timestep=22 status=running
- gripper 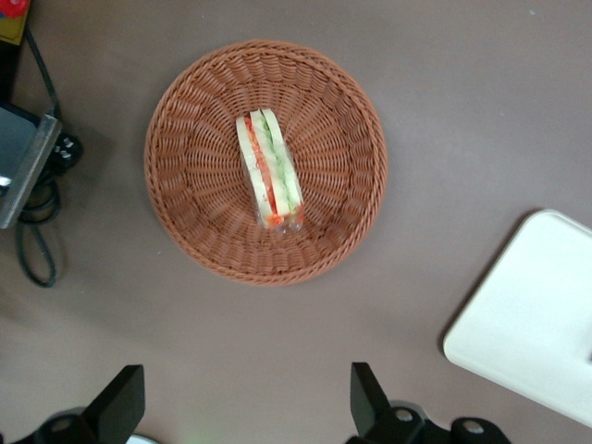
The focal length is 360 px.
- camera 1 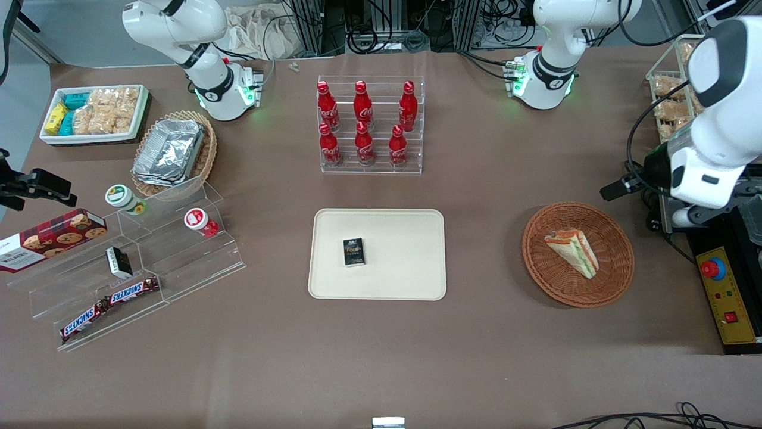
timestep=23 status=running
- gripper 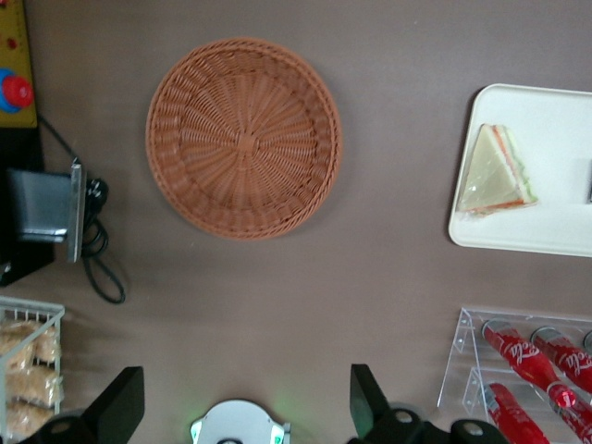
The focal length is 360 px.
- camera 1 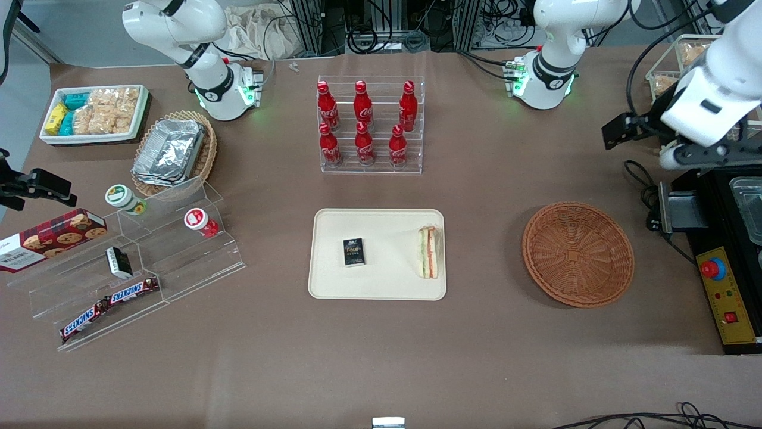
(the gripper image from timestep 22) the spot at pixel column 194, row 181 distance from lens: 476 mm.
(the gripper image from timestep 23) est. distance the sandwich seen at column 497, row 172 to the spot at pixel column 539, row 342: 341 mm.
